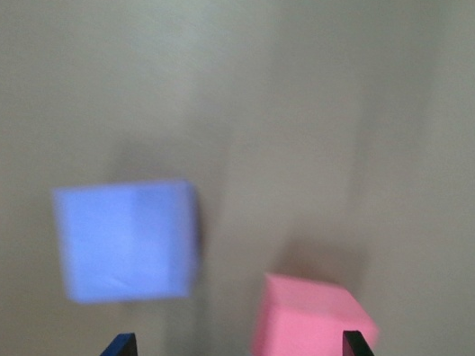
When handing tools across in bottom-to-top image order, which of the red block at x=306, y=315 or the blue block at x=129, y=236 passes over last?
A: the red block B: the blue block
B
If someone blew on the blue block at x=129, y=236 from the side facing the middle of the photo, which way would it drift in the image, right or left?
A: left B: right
A
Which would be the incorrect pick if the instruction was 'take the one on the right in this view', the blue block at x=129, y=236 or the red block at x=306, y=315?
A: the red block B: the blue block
B
